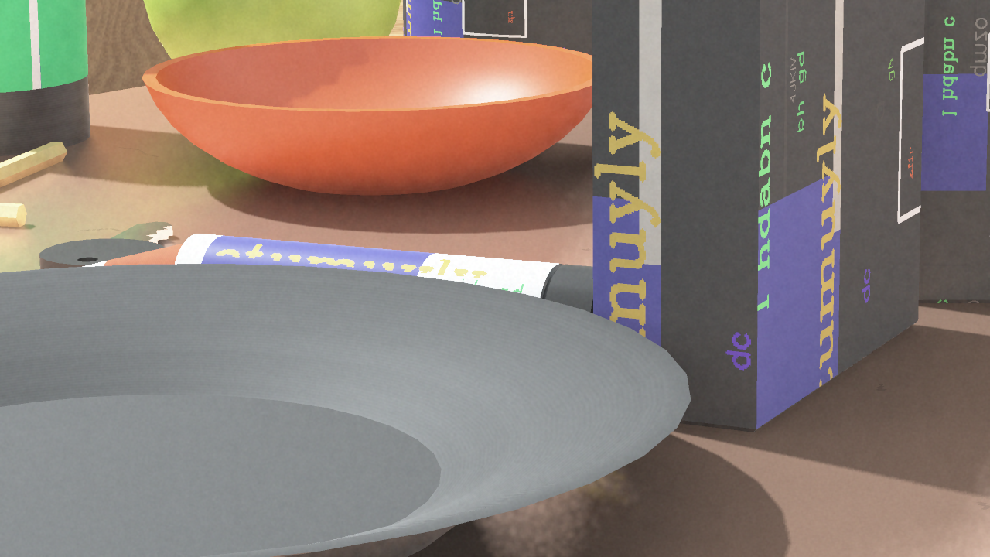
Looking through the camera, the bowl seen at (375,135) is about 63.8 centimetres away.
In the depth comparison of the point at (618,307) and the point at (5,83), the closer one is the point at (618,307).
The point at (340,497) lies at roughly 43.6 centimetres from the camera.
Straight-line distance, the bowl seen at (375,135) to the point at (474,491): 22.7 centimetres.
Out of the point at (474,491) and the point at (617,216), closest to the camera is the point at (474,491).
